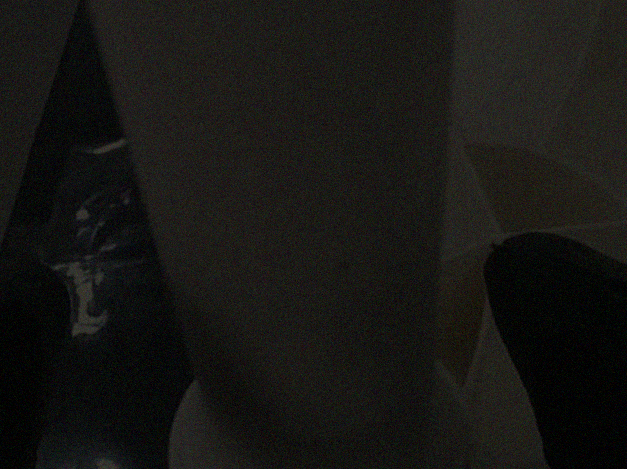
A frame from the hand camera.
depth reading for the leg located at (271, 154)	6.9 cm
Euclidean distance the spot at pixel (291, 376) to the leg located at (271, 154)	3.2 cm
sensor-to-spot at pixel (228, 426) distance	10.0 cm
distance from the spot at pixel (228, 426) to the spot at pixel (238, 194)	4.3 cm
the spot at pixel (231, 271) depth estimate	7.9 cm
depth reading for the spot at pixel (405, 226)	8.0 cm
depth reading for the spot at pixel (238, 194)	7.3 cm
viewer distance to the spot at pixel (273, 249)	7.6 cm
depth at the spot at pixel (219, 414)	10.0 cm
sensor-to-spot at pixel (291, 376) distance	8.8 cm
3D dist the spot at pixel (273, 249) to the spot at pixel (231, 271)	0.6 cm
